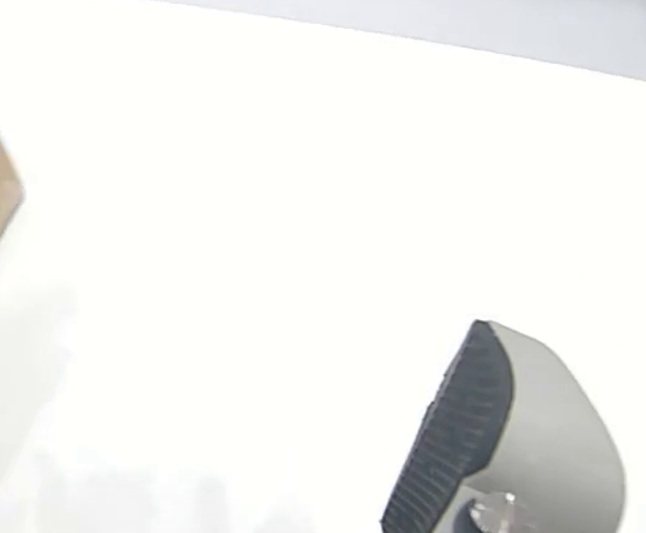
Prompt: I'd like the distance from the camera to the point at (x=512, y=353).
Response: I'd say 3.9 inches.

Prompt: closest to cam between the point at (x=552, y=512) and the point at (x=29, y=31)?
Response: The nearer one is the point at (x=552, y=512).

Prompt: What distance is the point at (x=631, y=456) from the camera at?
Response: Looks like 11.9 inches.

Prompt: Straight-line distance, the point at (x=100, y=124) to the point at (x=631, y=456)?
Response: I get 13.1 inches.

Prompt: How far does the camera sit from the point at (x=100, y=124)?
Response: Roughly 14.3 inches.

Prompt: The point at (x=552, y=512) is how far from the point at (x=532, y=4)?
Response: Looks like 60.6 inches.

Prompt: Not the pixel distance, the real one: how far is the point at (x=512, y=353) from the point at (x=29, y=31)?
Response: Looks like 16.6 inches.

